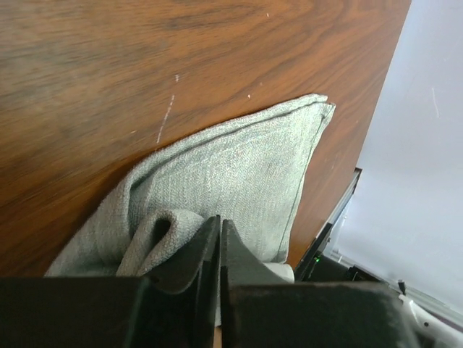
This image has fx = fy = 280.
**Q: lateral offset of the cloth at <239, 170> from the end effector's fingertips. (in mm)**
Right: 10 millimeters.

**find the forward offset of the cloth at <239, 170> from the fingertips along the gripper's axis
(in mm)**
30 millimeters.

